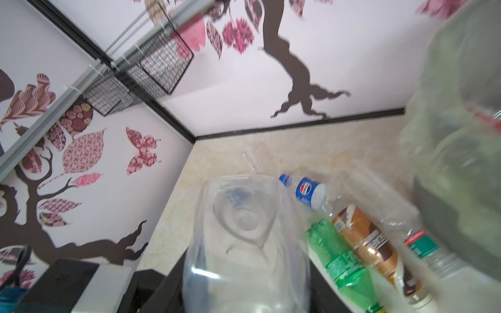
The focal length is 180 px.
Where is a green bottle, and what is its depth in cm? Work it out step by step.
Position in the image: (350, 275)
Endpoints: (332, 279), (359, 261)
Apparent size = sqrt((359 - 332)^2 + (279 - 261)^2) = 32 px
Real size: about 5.4 cm
Distance from the camera = focal length * real size / apparent size = 180 * 5.4 / 32 = 30.4 cm
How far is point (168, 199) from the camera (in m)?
0.810
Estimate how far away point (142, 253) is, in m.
0.708
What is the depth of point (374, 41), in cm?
38.6
